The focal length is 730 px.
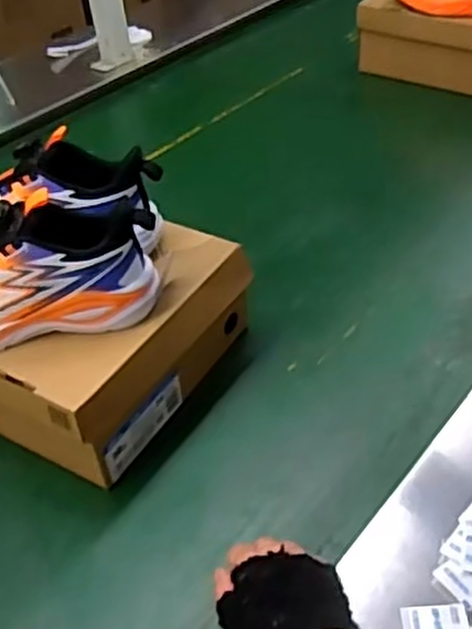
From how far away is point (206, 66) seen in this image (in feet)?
4.43

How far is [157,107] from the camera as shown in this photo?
1365mm

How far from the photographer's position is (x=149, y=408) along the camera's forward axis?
68.0cm

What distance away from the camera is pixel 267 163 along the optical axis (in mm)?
1008

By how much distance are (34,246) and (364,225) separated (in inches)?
18.14

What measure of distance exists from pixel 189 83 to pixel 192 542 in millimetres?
961

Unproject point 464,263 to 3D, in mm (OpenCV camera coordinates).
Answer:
(271, -61, 854)

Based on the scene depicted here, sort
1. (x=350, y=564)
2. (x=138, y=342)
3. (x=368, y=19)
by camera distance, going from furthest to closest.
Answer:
(x=368, y=19), (x=138, y=342), (x=350, y=564)

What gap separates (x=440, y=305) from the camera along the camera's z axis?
0.80m

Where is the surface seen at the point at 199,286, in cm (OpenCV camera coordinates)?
(-3.4, -2.6, 68.2)

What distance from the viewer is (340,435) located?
27.44 inches

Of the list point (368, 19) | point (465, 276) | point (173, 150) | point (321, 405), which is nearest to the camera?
point (321, 405)

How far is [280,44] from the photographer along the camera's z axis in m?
1.36

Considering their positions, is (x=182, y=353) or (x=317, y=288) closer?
(x=182, y=353)

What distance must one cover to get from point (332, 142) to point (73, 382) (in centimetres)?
59.4

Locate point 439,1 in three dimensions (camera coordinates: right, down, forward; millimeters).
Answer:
(318, -490, 1108)

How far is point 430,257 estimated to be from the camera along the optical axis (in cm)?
86.0

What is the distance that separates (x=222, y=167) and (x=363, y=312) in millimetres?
330

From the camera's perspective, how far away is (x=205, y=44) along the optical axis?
4.737ft

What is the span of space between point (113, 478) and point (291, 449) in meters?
0.16

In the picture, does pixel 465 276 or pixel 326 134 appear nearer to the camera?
pixel 465 276

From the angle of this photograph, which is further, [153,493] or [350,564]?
[153,493]

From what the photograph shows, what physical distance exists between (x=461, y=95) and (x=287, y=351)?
63.7 centimetres
